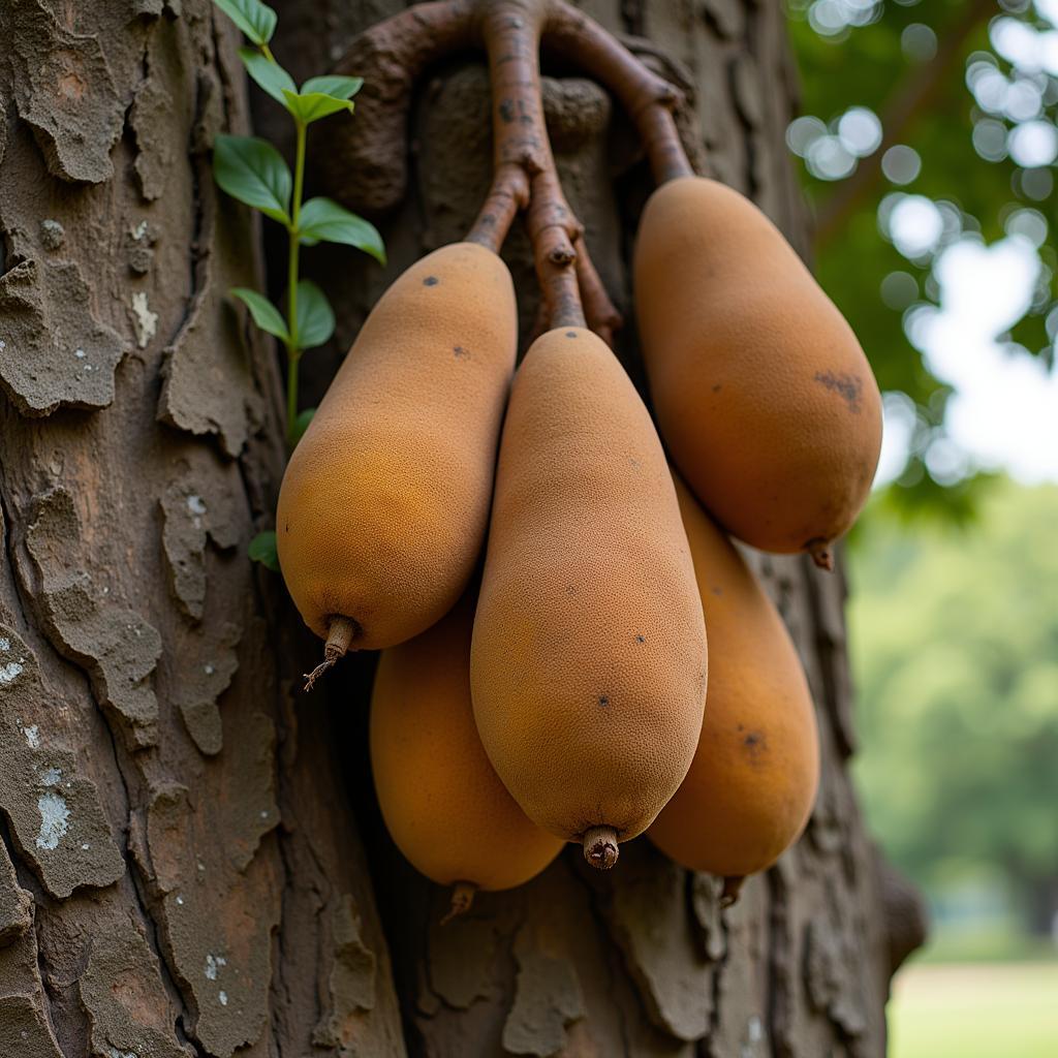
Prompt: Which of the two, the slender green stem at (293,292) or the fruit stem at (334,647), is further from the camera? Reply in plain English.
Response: Ranking the slender green stem at (293,292) and the fruit stem at (334,647) by depth, the farther comes out as the slender green stem.

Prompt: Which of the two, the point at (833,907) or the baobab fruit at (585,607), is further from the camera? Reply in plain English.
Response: Ranking the point at (833,907) and the baobab fruit at (585,607) by depth, the farther comes out as the point at (833,907).

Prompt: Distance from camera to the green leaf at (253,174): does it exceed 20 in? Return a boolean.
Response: True

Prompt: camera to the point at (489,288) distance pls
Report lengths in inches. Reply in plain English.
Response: The point at (489,288) is at a depth of 28.8 in.

